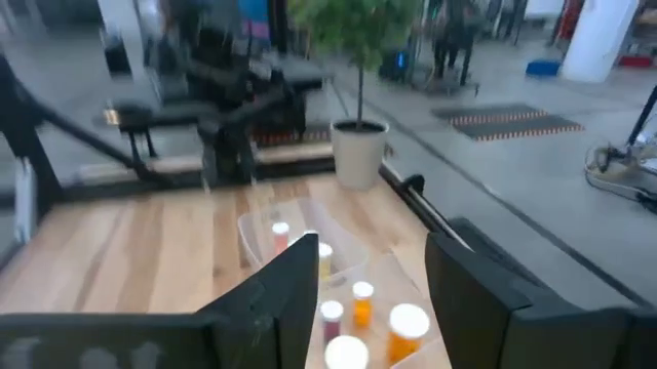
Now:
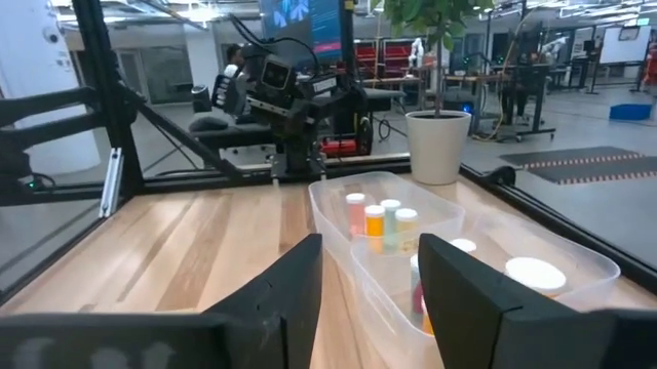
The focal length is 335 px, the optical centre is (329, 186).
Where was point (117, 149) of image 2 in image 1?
[24, 160]
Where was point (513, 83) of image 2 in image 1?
[446, 36]
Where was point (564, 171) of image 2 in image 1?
[481, 128]
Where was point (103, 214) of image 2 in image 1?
[22, 239]
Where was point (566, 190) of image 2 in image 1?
[481, 146]
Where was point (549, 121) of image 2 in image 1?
[475, 75]
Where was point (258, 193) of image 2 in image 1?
[189, 200]
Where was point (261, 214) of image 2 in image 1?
[193, 231]
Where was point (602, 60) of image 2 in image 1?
[526, 14]
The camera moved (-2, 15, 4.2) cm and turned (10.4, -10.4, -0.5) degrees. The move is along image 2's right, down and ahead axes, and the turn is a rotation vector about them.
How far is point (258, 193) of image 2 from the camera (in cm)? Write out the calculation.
Match in image 1: (189, 200)
Lens distortion: small
Corrected for the turn = (189, 200) rotated by (-10.4, 10.4, 0.5) degrees = (253, 259)
Shift in y = 259 − 193 = 66 px
Pixels from centre = 259 − 186 = 73 px
Depth = (focal length × move down − pixels from centre × move ahead) / shift = (335 × 15 − 73 × 4.2) / 66 = (5025 − 306.6) / 66 = 4718.4 / 66 = 71.5 cm
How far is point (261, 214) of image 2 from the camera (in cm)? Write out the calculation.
Match in image 1: (193, 231)
Lens distortion: small
Corrected for the turn = (193, 231) rotated by (-10.4, 10.4, 0.5) degrees = (255, 290)
Shift in y = 290 − 214 = 76 px
Pixels from centre = 290 − 186 = 104 px
Depth = (focal length × move down − pixels from centre × move ahead) / shift = (335 × 15 − 104 × 4.2) / 76 = (5025 − 436.8) / 76 = 4588.2 / 76 = 60.4 cm
